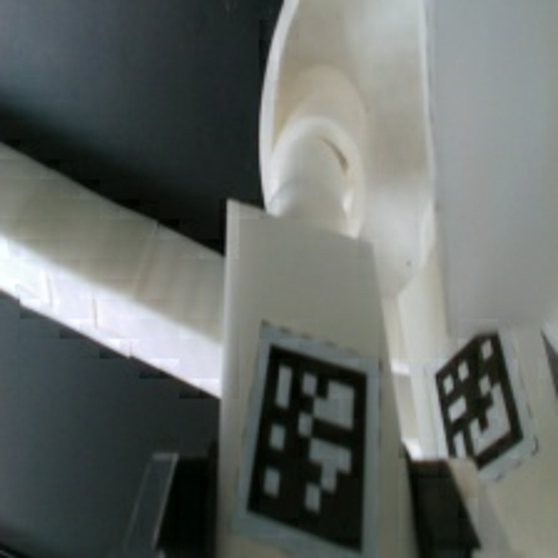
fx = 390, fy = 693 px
[INFO] range to the seat near x=349, y=113 (centimeters): 12.7
[INFO] proximity winner the surface at x=148, y=402 vs the surface at x=509, y=332: surface at x=509, y=332
[INFO] distance the surface at x=509, y=332 to the surface at x=225, y=210 (centimeters): 11.5
[INFO] viewer distance to the surface at x=158, y=150 (centimeters): 17.0
[INFO] camera depth of the surface at x=133, y=367 (centimeters): 23.1
[INFO] sensor-to-surface at x=354, y=83 distance (centimeters): 13.6
